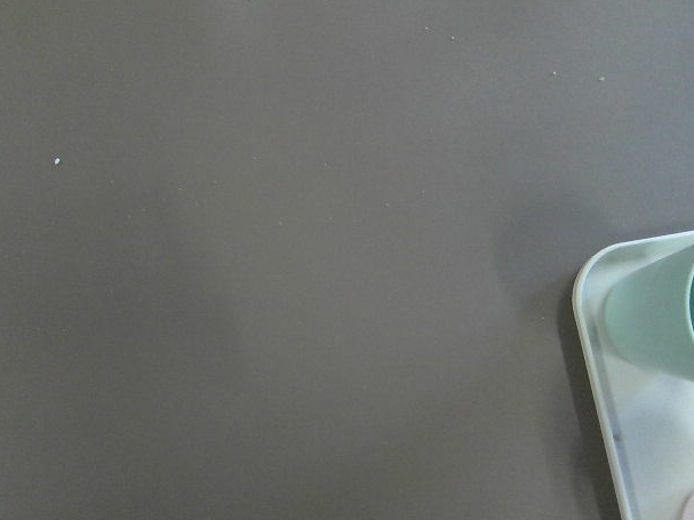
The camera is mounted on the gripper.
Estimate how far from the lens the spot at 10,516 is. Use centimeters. 26.9 cm
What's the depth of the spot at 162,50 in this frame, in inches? 12.4 in
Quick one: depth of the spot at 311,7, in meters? 0.327 m
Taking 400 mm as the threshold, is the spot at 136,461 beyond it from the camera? No
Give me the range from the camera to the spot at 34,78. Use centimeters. 30.5 cm
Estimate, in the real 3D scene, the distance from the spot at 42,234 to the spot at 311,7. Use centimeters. 20.6 cm
